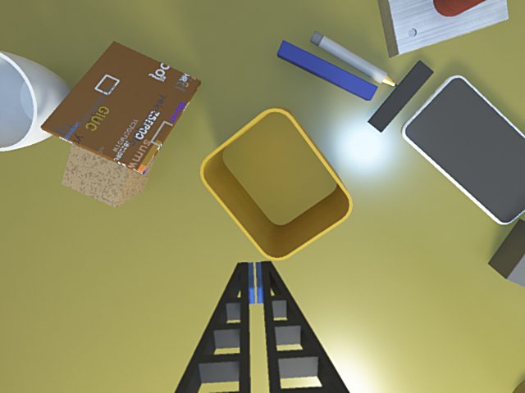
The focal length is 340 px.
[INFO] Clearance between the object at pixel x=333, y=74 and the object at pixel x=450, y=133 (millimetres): 45
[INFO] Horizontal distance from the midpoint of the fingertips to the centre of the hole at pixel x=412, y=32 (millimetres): 173
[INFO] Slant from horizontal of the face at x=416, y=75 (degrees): 0
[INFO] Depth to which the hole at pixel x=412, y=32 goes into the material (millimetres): 3
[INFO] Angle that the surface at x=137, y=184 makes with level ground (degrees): 90
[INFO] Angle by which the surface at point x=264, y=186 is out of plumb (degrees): 90
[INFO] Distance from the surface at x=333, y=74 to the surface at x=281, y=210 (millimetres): 150
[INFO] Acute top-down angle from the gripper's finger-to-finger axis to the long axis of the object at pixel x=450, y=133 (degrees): 42
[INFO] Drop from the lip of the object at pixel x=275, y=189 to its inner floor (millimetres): 83
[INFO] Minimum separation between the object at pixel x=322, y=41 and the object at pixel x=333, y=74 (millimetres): 6
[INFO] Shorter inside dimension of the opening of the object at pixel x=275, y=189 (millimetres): 88
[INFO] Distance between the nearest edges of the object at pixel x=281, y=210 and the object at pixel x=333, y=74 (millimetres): 40
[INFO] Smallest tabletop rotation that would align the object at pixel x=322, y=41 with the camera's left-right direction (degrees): 29
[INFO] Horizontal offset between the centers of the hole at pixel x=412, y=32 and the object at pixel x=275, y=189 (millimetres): 171
